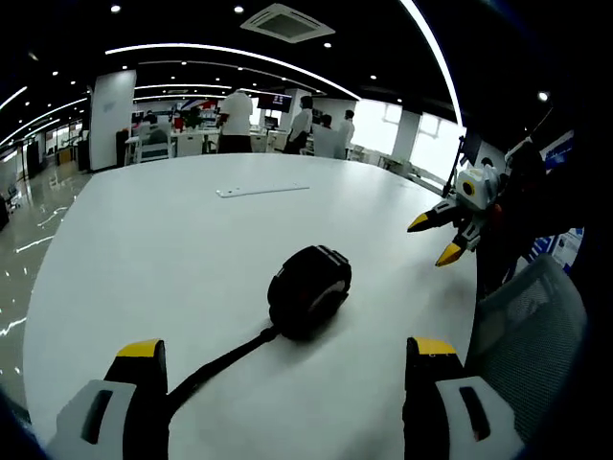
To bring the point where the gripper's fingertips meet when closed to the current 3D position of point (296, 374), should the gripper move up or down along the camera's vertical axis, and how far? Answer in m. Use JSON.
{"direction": "down", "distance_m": 0.061}

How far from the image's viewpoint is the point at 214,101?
16.635 ft

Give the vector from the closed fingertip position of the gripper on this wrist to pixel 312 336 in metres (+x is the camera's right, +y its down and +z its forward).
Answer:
(0.014, 0.039, 0.081)

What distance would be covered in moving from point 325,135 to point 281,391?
5.890 ft

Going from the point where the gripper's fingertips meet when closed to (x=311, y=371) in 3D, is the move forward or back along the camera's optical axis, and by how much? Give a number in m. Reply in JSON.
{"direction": "forward", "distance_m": 0.047}

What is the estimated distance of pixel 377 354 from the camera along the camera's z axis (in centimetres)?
18.5

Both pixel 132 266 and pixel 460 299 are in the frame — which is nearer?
pixel 132 266

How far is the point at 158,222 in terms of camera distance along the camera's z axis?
12.36 inches

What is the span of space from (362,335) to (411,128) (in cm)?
575.2

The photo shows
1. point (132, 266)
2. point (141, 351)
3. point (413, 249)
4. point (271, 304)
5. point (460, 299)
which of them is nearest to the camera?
point (141, 351)

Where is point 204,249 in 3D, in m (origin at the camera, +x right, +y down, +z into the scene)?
(-0.136, 0.010, 0.281)

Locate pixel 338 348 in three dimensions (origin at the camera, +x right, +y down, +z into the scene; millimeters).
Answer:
(44, 109, 188)

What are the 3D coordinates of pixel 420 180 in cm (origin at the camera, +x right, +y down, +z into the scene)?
(191.8, -96.4, 262.8)

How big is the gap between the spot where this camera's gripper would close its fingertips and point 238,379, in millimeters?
84

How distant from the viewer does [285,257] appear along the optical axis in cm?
30.5

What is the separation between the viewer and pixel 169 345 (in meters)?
0.149

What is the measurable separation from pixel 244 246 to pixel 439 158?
5.391m

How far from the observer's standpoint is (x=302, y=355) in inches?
6.94

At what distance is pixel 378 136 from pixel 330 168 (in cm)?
512.4

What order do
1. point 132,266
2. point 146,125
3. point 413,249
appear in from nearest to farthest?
point 132,266
point 413,249
point 146,125

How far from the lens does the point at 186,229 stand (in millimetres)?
315

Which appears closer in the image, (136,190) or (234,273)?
(234,273)

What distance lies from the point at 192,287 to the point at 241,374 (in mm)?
119

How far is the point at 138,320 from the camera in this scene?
157mm

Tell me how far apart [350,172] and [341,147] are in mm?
759

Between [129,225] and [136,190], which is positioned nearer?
[129,225]

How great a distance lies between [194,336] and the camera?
16.6 centimetres
